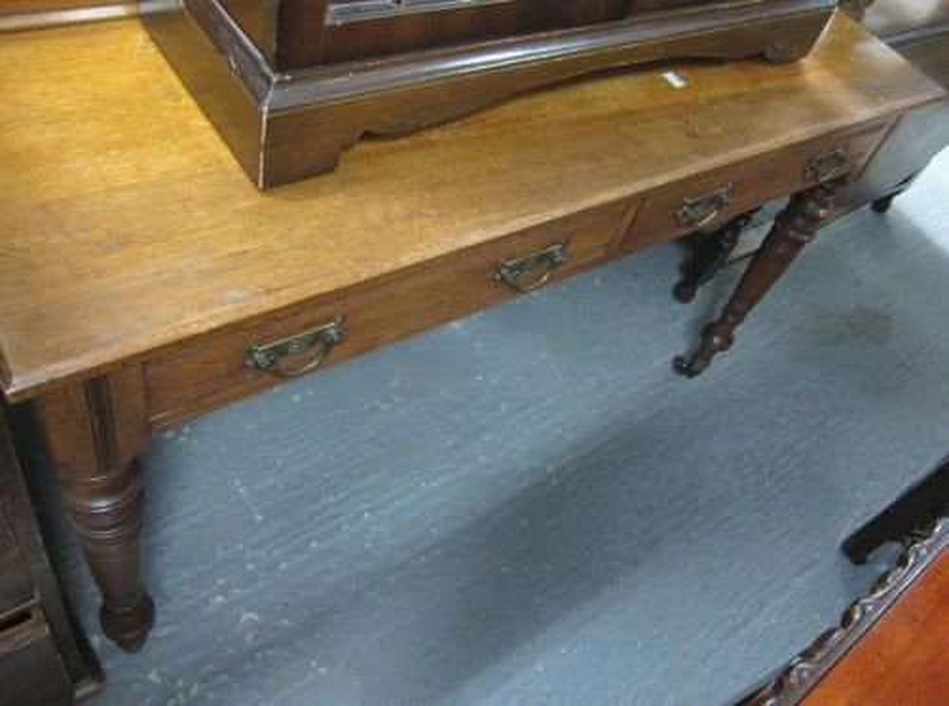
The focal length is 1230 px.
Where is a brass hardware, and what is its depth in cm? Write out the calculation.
Location: (297, 348)
Endpoints: (249, 367), (342, 333)
Size in pixels = √((342 − 249)² + (367 − 333)²) = 99 px
Real size ≈ 9.8 cm
Depth = focal length × real size ÷ size in pixels = 1230 × 9.8 ÷ 99 = 121.8 cm
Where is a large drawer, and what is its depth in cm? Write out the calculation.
Location: (376, 312)
Endpoints: (152, 395), (631, 213)
Size in pixels = √((631 − 152)² + (395 − 213)²) = 512 px
Real size ≈ 53.4 cm
Depth = focal length × real size ÷ size in pixels = 1230 × 53.4 ÷ 512 = 128.3 cm
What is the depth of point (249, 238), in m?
1.175
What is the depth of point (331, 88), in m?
1.192
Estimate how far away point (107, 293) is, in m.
1.092
